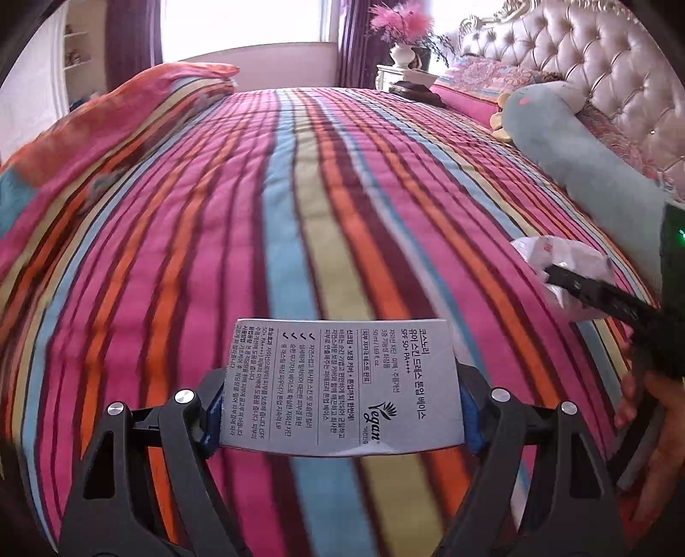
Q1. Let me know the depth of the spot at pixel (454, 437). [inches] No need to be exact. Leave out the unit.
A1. 3

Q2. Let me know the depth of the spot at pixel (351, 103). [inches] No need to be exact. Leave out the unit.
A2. 28

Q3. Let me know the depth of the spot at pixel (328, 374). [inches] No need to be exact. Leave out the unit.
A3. 3

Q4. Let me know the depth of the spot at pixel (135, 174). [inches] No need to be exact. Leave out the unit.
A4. 13

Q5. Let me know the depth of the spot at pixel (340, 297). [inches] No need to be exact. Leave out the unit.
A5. 8

